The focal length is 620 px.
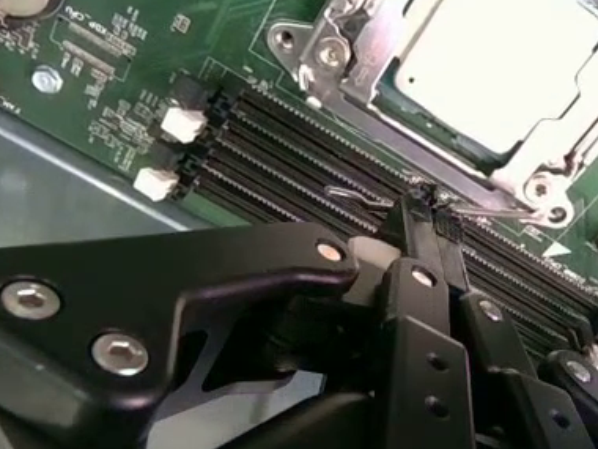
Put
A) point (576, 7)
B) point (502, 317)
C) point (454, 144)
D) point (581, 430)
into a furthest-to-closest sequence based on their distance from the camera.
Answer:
point (454, 144), point (576, 7), point (502, 317), point (581, 430)

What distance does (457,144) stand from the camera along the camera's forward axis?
17.5cm

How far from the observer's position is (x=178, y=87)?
0.546 ft

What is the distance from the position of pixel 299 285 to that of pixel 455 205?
0.097m

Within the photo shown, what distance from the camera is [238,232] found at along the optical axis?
0.107 meters

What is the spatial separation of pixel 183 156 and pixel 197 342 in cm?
9.1

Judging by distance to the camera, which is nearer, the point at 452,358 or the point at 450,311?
the point at 452,358

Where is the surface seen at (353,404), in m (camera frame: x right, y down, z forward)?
(0.008, 0.025, 0.086)

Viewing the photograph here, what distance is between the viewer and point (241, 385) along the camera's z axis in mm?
105

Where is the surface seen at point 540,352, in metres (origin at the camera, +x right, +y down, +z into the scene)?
(0.082, 0.043, 0.202)

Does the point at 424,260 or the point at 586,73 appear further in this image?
the point at 586,73

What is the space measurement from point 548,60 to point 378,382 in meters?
0.107

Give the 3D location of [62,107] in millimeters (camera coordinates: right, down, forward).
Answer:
(-68, -33, 192)

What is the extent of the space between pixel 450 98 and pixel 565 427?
3.90 inches

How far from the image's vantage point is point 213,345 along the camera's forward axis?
0.316 ft

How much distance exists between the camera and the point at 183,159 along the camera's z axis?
0.584ft

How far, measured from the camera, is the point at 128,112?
0.190m

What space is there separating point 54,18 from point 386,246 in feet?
0.370

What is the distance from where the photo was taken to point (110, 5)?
0.576 feet

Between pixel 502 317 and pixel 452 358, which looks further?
pixel 502 317

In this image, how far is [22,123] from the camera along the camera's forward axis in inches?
7.72

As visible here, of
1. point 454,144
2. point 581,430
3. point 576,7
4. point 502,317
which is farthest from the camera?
point 454,144

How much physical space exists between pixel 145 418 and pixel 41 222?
0.149 meters
